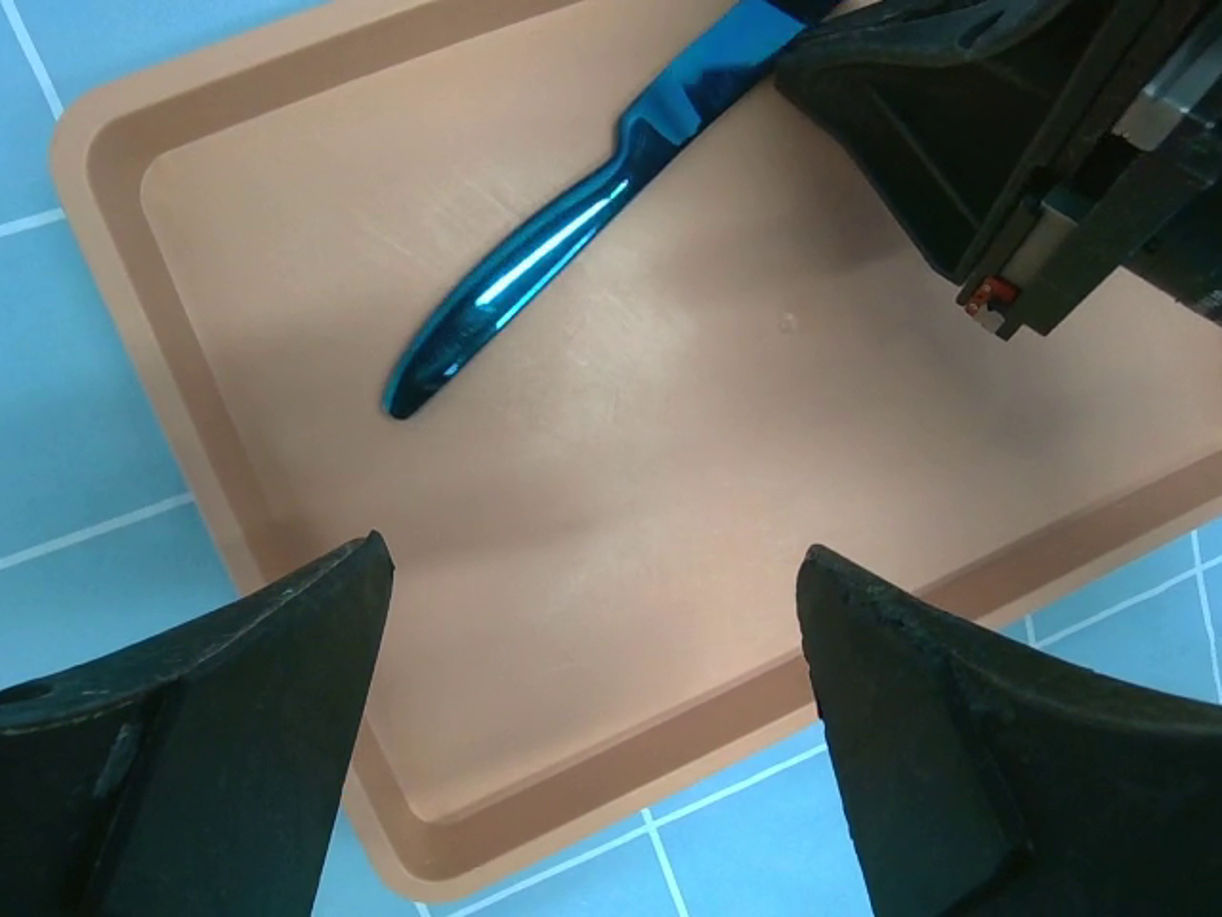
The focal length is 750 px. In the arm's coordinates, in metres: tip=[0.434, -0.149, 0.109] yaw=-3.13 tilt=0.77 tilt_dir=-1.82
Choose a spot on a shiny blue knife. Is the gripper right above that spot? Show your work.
Shiny blue knife: at (732, 56)
Where the gripper would land: (531, 496)
Error right in the picture ≈ 0.055 m
Error up in the picture ≈ 0.124 m
Picture right, in the arm's axes = (cos(yaw), sin(yaw)) = (cos(-3.13), sin(-3.13)) = (-1.000, -0.012)
Picture up, in the arm's axes = (-sin(yaw), cos(yaw)) = (0.012, -1.000)
Move = error right × picture right + error up × picture up = 0.055 × (-1.000, -0.012) + 0.124 × (0.012, -1.000) = (-0.054, -0.125) m
New position = tip + move = (0.434, -0.149) + (-0.054, -0.125) = (0.380, -0.274) m
Distance to move = √((-0.054)² + (-0.125)²) = 0.136 m
Lined up (within 0.02 m)? 0.136 ≥ 0.02, so no
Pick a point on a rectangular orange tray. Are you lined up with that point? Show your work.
Rectangular orange tray: at (749, 381)
Where the gripper would land: (531, 496)
Error right in the picture ≈ 0.066 m
Error up in the picture ≈ 0.033 m
Picture right, in the arm's axes = (cos(yaw), sin(yaw)) = (cos(-3.13), sin(-3.13)) = (-1.000, -0.012)
Picture up, in the arm's axes = (-sin(yaw), cos(yaw)) = (0.012, -1.000)
Move = error right × picture right + error up × picture up = 0.066 × (-1.000, -0.012) + 0.033 × (0.012, -1.000) = (-0.066, -0.034) m
New position = tip + move = (0.434, -0.149) + (-0.066, -0.034) = (0.368, -0.183) m
Distance to move = √((-0.066)² + (-0.034)²) = 0.074 m
Lined up (within 0.02 m)? 0.074 ≥ 0.02, so no
